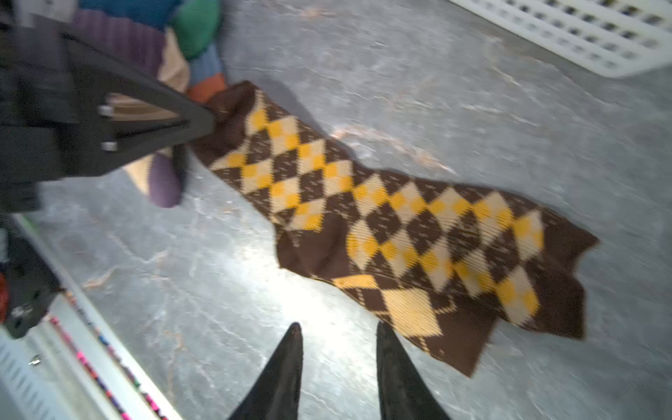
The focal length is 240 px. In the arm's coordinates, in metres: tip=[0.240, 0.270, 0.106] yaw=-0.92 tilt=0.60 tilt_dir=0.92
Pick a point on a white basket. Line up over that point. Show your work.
White basket: at (614, 37)
Where the gripper would land: (358, 288)
Offset right in the image ≈ 0.149 m
Offset up in the image ≈ 0.143 m
Image right, in the arm's axes = (cos(yaw), sin(yaw)) = (cos(-0.92), sin(-0.92)) = (0.606, -0.796)
Image up, in the arm's axes = (-sin(yaw), cos(yaw)) = (0.796, 0.606)
Move = offset right × image right + offset up × image up = 0.149 × (0.606, -0.796) + 0.143 × (0.796, 0.606) = (0.204, -0.032) m
Goal = tip + move = (0.240, 0.270) + (0.204, -0.032) = (0.444, 0.238) m
Length of the move = √(0.204² + (-0.032)²) = 0.206 m
Already lined up (within 0.02 m)? 0.206 ≥ 0.02, so no
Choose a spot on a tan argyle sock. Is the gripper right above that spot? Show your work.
Tan argyle sock: at (449, 257)
Where the gripper would land: (358, 288)
Offset right in the image ≈ 0.064 m
Offset up in the image ≈ 0.024 m
Image right, in the arm's axes = (cos(yaw), sin(yaw)) = (cos(-0.92), sin(-0.92)) = (0.606, -0.796)
Image up, in the arm's axes = (-sin(yaw), cos(yaw)) = (0.796, 0.606)
Move = offset right × image right + offset up × image up = 0.064 × (0.606, -0.796) + 0.024 × (0.796, 0.606) = (0.058, -0.036) m
Goal = tip + move = (0.240, 0.270) + (0.058, -0.036) = (0.298, 0.234) m
Length of the move = √(0.058² + (-0.036)²) = 0.068 m
Lined up (within 0.02 m)? 0.068 ≥ 0.02, so no
